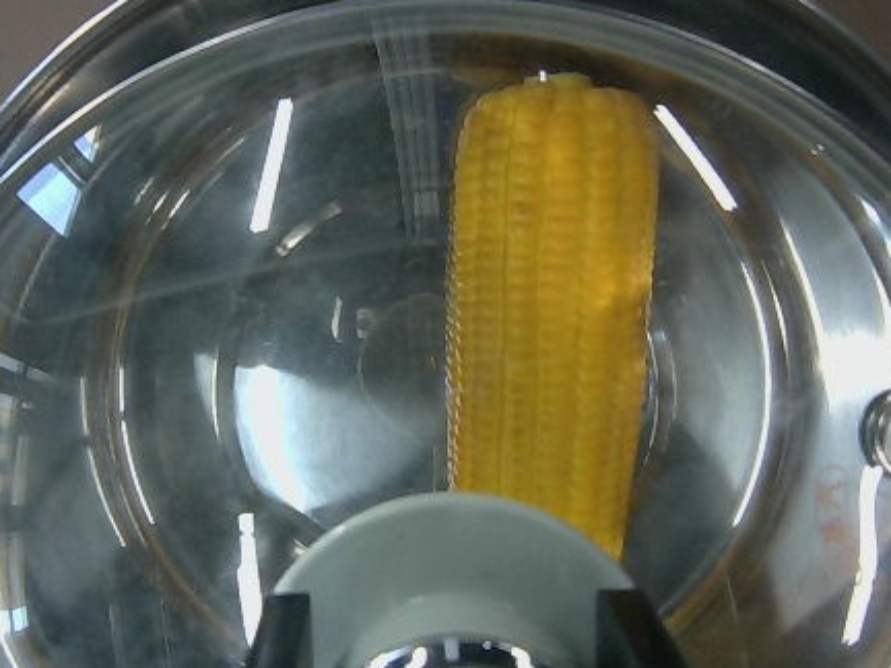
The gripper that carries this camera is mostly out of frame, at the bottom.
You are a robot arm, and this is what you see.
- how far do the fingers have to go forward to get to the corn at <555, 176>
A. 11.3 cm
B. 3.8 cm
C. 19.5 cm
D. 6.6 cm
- D
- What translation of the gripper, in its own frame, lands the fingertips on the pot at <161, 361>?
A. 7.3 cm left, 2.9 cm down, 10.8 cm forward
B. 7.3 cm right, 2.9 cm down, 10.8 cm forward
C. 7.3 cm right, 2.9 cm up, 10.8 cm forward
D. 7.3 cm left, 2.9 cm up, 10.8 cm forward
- D
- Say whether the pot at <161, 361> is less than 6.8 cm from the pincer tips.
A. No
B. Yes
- A
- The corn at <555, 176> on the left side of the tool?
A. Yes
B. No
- B
